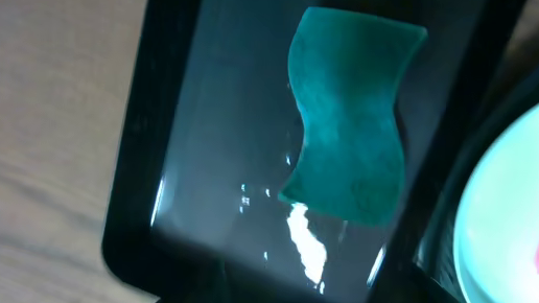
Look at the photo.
the sponge height off gripper centerline, wrist view:
Up: 0.010 metres.
end effector to the sponge axial:
0.109 metres.
lateral correction for the sponge:
Right.
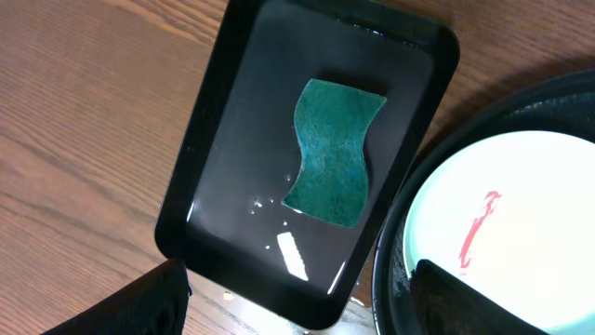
end effector to the green sponge axial:
0.163 metres.
lateral correction for the green sponge:
Right.
